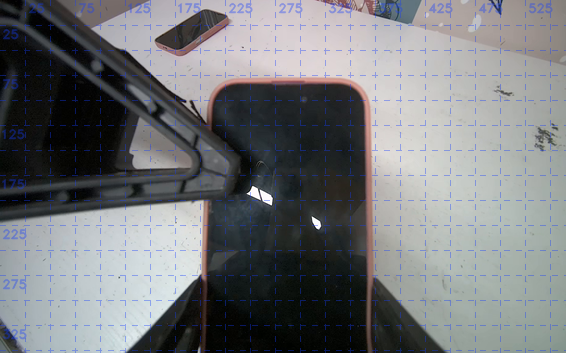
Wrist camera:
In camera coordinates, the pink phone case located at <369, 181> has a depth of 89 millimeters.
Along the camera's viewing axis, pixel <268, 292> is 88 millimeters out.
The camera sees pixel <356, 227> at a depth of 89 millimeters.
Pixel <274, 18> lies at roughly 459 millimeters from the camera.
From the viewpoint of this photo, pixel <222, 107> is 92 millimeters away.
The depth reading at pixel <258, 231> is 90 millimeters.
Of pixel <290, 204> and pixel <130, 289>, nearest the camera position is pixel <290, 204>.
